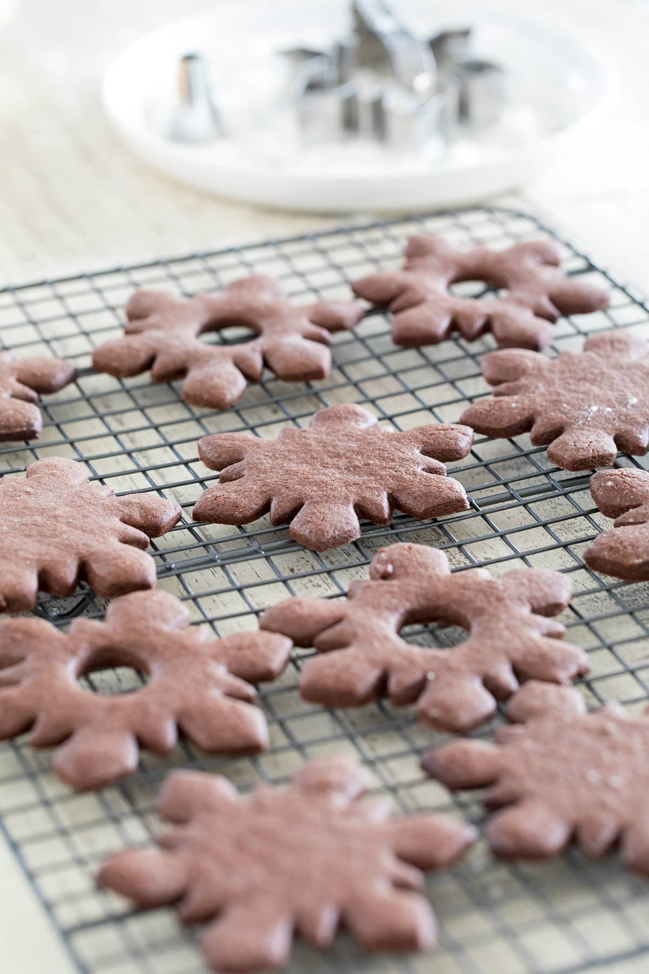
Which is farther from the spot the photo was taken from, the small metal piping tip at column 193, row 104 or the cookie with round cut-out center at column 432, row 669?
It would be the small metal piping tip.
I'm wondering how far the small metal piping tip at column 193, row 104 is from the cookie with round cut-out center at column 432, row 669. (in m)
Best guess: 0.374 m.
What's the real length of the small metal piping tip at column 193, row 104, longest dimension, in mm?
34 mm or so.
